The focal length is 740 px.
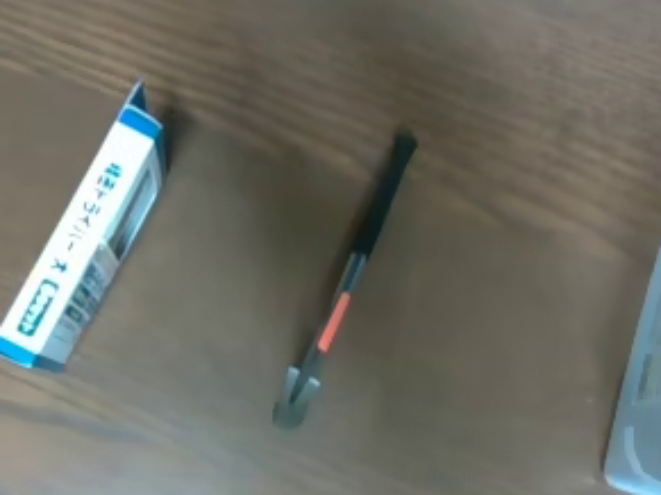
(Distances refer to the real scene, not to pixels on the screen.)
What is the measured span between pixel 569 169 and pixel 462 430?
0.170 meters

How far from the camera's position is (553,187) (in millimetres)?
457

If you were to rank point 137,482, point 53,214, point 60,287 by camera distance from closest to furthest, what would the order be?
point 60,287 < point 137,482 < point 53,214

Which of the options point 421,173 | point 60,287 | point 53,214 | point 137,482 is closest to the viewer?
point 60,287

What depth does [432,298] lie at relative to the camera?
43.0 cm

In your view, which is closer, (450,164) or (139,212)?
(139,212)

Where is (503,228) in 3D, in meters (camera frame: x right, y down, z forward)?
(0.099, -0.011, 0.446)

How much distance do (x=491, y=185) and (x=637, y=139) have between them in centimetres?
9.5

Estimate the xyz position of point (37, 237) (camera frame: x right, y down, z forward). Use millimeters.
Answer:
(-170, -6, 413)

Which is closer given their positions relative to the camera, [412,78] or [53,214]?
[53,214]

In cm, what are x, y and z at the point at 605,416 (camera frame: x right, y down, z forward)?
(15.2, 9.5, 42.3)

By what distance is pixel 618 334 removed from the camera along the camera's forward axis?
1.433ft

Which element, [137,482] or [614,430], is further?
[614,430]

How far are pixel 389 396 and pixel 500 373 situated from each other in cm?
6.5

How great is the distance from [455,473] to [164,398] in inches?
6.48

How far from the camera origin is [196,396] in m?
0.399

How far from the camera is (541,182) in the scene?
1.499ft

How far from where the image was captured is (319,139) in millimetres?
448

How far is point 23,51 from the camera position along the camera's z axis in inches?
17.42

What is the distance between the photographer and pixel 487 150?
1.504ft

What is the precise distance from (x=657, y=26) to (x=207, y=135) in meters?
0.290

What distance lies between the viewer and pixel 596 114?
1.551ft

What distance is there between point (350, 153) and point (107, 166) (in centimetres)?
15.5
